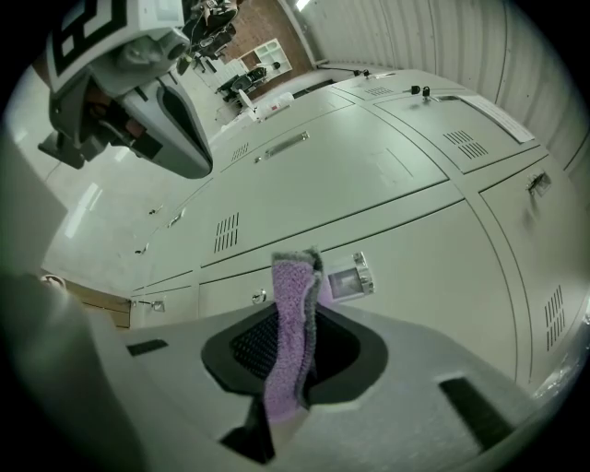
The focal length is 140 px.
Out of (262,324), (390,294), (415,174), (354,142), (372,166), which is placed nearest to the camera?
(262,324)

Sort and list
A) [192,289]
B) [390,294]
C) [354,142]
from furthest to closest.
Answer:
[192,289] > [354,142] > [390,294]

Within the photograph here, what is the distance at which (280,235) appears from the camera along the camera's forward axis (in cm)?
18.5

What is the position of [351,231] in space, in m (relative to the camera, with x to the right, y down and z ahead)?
(0.061, -0.001, 0.147)

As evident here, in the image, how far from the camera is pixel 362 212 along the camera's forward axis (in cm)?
15.0

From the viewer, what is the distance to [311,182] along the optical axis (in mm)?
200

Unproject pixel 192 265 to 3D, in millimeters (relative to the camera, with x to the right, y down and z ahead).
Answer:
(-221, 69, 251)

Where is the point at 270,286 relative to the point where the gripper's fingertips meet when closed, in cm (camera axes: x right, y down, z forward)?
(-2.4, 1.2, 5.5)

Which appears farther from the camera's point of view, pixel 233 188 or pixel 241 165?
pixel 241 165

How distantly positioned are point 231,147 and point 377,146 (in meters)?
0.475

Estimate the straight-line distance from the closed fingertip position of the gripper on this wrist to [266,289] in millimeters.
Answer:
65

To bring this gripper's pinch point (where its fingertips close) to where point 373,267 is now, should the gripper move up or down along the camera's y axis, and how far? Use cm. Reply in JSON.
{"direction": "up", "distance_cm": 1.9}

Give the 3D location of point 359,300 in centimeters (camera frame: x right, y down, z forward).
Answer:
(6.0, 6.4, 11.8)

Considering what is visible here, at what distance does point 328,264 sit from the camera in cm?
14.4

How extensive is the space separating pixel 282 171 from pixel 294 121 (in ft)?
0.695

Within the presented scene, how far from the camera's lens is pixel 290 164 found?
0.239m

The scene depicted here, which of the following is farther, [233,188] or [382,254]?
[233,188]

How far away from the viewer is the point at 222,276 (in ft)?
0.659

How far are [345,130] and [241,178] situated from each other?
24.3 cm

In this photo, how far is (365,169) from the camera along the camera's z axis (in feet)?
0.559

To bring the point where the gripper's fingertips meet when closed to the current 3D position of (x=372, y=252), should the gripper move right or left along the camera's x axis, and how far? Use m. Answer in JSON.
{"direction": "right", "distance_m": 0.085}

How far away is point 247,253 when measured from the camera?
197 millimetres

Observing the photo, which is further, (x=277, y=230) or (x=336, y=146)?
(x=336, y=146)

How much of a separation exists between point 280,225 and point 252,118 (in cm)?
166.3

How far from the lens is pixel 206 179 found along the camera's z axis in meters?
0.409

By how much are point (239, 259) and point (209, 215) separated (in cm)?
16.9

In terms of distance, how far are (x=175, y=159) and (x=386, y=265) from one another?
0.211m
